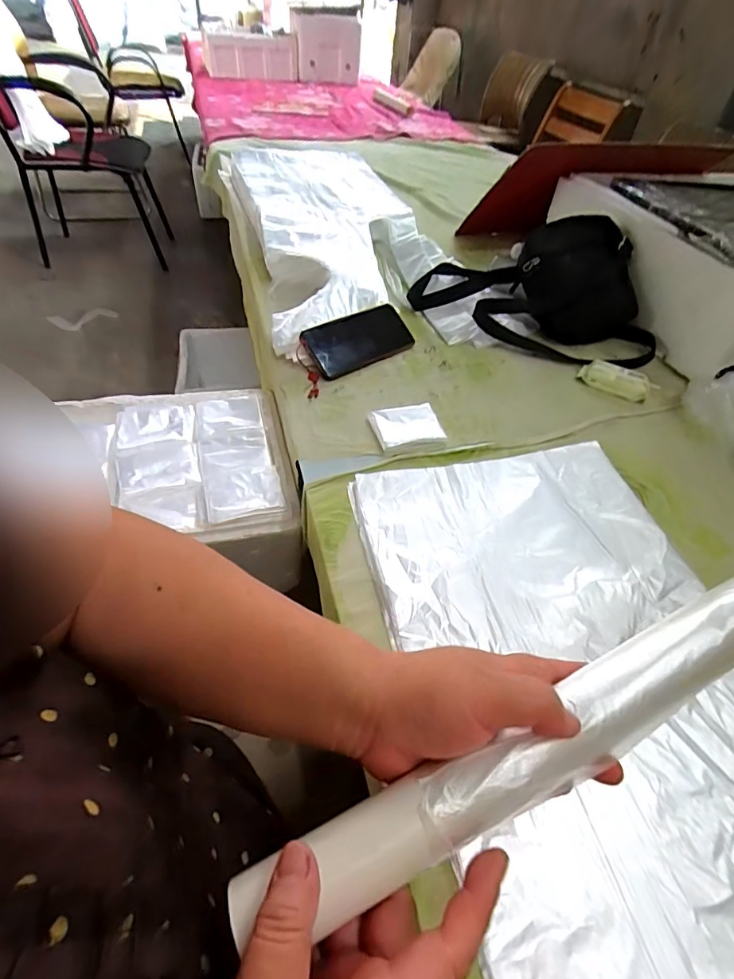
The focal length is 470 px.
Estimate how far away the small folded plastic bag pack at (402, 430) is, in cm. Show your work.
Edge pixels: (373, 433), (439, 422)
Actual span across the view ≈ 8.2 cm
Apparent span = √((439 - 373)² + (433 - 422)²) = 67 px
Depth = focal length · actual span / apparent span = 470 · 8.2 / 67 = 57.5 cm
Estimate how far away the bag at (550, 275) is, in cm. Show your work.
Edge pixels: (406, 296), (636, 296)
Actual span across the view ≈ 36.6 cm
Apparent span = 636 - 406 = 230 px
Depth = focal length · actual span / apparent span = 470 · 36.6 / 230 = 74.8 cm
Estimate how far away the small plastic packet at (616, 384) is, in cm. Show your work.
Edge pixels: (580, 368), (650, 392)
Actual span across the view ≈ 10.5 cm
Apparent span = √((650 - 580)² + (392 - 368)²) = 74 px
Depth = focal length · actual span / apparent span = 470 · 10.5 / 74 = 66.7 cm
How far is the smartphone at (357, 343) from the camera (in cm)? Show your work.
Edge pixels: (309, 359), (403, 321)
Actual span across the view ≈ 14.7 cm
Apparent span = √((403 - 309)² + (359 - 321)²) = 101 px
Depth = focal length · actual span / apparent span = 470 · 14.7 / 101 = 68.4 cm
